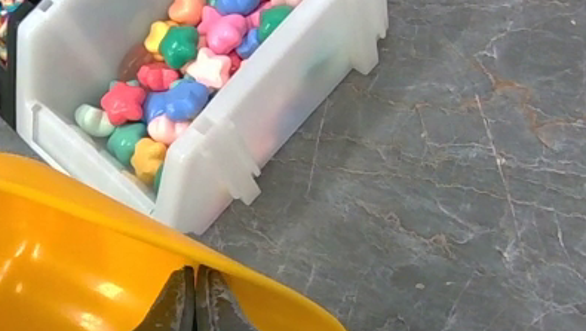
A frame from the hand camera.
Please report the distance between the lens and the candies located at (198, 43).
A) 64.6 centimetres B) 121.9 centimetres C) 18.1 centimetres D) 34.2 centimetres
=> D) 34.2 centimetres
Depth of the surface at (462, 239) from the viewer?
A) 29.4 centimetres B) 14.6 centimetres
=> A) 29.4 centimetres
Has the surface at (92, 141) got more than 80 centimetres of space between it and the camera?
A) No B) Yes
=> A) No
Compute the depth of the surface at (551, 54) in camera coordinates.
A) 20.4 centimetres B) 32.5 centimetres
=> B) 32.5 centimetres
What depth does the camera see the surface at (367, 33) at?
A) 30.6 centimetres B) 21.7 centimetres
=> A) 30.6 centimetres
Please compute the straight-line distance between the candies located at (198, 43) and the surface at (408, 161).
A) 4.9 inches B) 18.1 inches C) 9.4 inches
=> A) 4.9 inches
